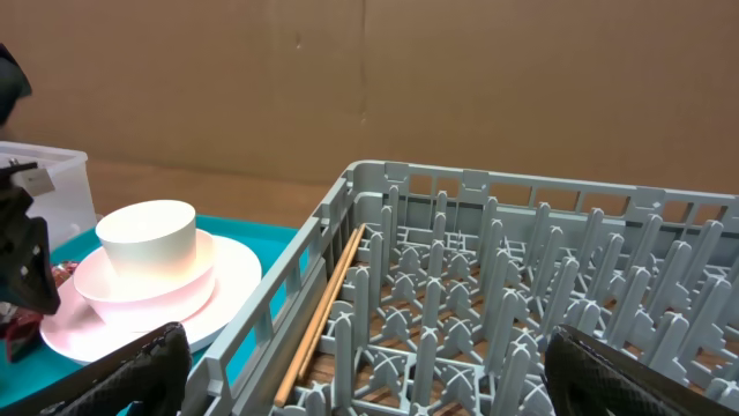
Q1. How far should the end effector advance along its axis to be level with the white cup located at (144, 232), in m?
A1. 0.200

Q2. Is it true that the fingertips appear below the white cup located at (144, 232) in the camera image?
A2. Yes

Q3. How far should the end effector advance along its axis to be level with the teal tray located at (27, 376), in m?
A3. 0.134

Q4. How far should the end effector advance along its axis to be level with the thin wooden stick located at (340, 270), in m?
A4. 0.237

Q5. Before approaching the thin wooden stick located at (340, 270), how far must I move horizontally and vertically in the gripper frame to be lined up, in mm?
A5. left by 27, down by 139

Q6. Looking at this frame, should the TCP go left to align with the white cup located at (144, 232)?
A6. Yes

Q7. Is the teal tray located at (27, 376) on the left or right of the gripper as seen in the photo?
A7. left

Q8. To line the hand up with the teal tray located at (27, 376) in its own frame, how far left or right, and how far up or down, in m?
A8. left by 0.264, down by 0.168

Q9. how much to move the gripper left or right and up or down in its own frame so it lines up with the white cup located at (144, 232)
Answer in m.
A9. left by 0.186, down by 0.078

